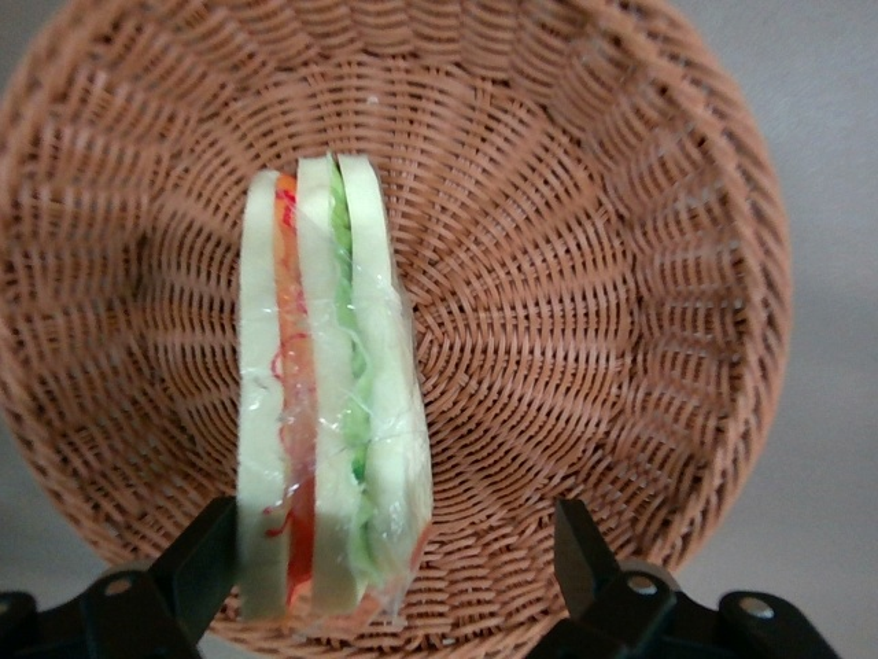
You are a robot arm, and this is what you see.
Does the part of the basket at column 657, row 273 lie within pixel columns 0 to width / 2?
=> no
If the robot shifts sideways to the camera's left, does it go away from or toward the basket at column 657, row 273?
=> away from
